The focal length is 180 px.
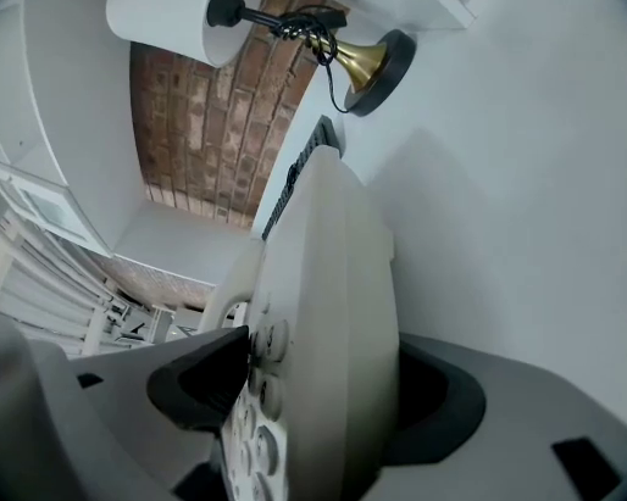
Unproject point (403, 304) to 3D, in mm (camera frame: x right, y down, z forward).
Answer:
(63, 38, 121)

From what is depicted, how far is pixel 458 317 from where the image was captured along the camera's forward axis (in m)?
0.084

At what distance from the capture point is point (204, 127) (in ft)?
1.368

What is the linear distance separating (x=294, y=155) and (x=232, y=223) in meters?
0.506

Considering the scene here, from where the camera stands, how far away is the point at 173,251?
1.721 feet

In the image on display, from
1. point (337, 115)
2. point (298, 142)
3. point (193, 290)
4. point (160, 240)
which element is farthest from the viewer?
point (193, 290)

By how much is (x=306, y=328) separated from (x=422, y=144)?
0.159m

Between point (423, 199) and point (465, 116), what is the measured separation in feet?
0.226

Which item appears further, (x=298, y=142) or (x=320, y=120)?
(x=298, y=142)

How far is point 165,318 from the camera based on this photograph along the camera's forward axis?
2405 mm

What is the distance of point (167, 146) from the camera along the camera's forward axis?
45.3cm

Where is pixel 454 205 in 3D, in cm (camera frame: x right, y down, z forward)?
(8.8, -2.8, 9.8)

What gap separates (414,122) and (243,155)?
1.658 feet

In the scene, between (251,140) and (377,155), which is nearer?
(377,155)

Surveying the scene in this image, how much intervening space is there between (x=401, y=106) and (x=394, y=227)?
0.422ft

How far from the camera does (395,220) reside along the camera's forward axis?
14.3 centimetres

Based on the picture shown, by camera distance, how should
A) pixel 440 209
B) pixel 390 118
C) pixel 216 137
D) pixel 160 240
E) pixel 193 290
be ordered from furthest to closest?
pixel 193 290 > pixel 160 240 > pixel 216 137 > pixel 390 118 > pixel 440 209

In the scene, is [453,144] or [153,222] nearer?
[453,144]

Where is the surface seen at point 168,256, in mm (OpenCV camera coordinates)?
(-466, 22, 510)

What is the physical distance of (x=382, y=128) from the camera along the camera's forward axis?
17.3 cm

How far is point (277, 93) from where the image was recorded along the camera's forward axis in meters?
0.355

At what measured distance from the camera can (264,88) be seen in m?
0.344

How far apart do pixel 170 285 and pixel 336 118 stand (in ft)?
6.805
